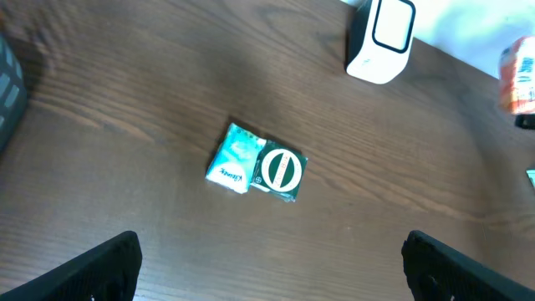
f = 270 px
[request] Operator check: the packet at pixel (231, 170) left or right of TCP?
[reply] Left
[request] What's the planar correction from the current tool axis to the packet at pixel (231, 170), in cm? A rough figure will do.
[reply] Left by 5 cm and down by 9 cm
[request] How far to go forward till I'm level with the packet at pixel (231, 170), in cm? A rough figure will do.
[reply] 21 cm
